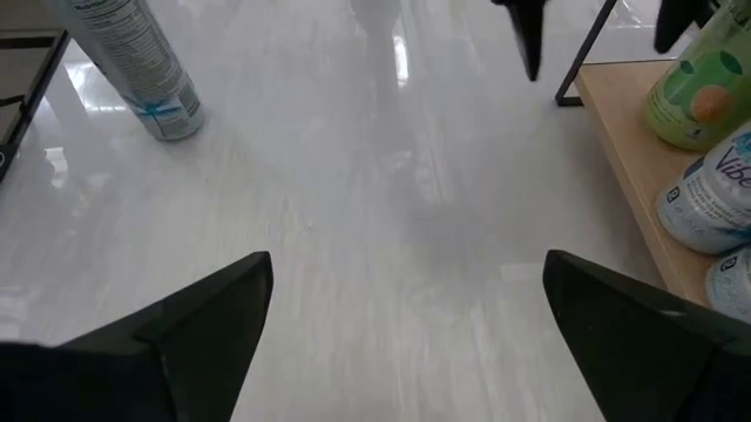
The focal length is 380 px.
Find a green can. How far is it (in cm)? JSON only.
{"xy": [697, 106], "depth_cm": 26.6}
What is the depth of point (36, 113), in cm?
37.9
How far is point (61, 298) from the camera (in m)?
0.287
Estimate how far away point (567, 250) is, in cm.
30.7
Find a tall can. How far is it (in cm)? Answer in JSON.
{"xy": [113, 28], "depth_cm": 25.4}
